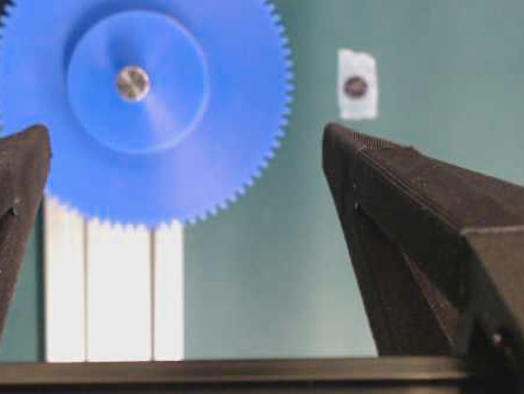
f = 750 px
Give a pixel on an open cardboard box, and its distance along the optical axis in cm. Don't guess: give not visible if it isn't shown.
not visible

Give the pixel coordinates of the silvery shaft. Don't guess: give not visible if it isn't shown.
(x=134, y=81)

